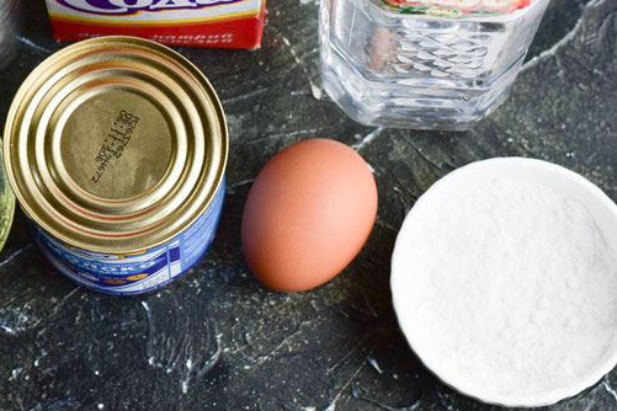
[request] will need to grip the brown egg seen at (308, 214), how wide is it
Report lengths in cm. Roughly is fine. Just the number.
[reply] 4
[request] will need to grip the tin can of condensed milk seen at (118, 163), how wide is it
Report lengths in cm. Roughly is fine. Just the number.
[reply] 8
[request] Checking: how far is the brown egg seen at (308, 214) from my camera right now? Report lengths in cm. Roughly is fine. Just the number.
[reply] 57
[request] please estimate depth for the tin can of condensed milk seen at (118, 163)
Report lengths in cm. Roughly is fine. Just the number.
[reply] 57
